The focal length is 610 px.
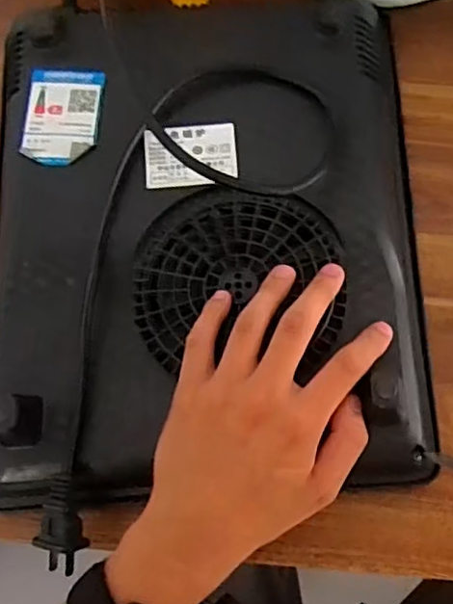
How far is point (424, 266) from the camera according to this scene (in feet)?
1.32

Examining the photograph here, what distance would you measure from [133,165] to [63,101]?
64 mm

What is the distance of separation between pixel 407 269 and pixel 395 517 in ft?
0.51

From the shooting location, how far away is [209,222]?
37.9cm

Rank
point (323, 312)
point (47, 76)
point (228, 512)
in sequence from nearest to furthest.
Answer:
point (228, 512)
point (323, 312)
point (47, 76)

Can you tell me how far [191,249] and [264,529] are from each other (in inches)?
6.60

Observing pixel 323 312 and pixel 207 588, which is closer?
pixel 207 588

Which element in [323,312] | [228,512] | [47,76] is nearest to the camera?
[228,512]

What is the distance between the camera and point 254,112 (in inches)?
15.74

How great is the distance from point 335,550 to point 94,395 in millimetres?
168

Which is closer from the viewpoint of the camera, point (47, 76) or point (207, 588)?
point (207, 588)

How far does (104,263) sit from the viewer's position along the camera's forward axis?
37.3 centimetres

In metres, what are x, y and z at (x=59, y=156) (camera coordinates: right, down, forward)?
(-0.100, -0.086, 0.411)

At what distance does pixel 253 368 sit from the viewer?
1.047 ft

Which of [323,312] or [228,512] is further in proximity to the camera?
[323,312]

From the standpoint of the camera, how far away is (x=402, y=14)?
45.8 cm

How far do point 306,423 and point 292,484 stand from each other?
0.03 meters

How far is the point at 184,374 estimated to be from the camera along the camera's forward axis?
0.33 meters

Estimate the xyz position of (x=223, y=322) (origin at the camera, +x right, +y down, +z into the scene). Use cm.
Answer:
(-0.1, 1.2, 34.1)

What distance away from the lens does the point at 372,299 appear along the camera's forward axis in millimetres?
362

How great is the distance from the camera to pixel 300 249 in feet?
1.19

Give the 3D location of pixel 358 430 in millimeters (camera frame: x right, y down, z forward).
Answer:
(71, 69, 315)

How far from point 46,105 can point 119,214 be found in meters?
0.09
